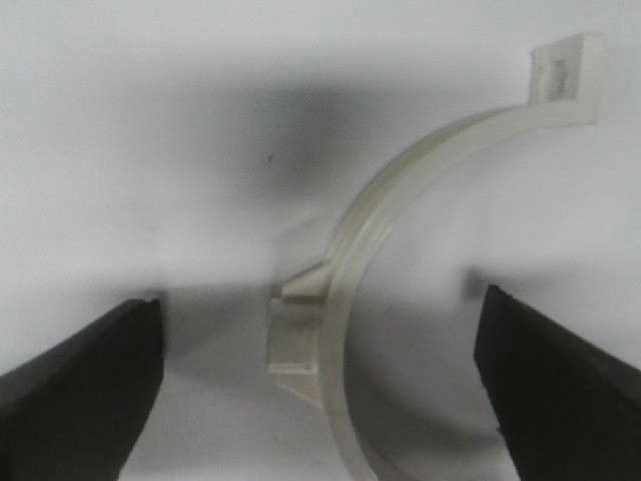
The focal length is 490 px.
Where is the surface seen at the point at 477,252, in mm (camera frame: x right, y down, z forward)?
(44, 9, 139)

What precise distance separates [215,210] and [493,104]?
0.08 metres

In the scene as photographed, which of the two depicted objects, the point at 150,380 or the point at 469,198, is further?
the point at 469,198

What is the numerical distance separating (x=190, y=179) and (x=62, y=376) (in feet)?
0.20

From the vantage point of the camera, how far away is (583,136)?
0.14m

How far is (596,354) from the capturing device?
0.08 metres

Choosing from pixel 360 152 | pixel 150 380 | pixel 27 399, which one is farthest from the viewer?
pixel 360 152

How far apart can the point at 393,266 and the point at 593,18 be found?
85mm

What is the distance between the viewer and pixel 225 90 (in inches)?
4.91

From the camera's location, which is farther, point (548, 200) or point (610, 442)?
point (548, 200)

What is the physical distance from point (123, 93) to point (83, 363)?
6.9 cm

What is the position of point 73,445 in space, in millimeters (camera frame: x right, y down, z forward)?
(-38, 35, 75)

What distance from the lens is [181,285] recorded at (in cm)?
12.9

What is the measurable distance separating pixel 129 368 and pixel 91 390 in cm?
1.5

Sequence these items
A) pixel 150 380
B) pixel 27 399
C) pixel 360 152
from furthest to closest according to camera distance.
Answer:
pixel 360 152 → pixel 150 380 → pixel 27 399

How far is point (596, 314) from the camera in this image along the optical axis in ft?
0.48

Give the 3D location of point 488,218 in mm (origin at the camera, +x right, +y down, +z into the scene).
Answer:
(47, 0, 138)

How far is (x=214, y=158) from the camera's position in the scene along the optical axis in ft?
0.41

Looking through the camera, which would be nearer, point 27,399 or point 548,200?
point 27,399

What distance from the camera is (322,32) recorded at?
0.13 metres

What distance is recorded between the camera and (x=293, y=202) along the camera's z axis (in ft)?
0.43

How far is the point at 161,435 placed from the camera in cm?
13.3

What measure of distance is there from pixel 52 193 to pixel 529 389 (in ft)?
0.38
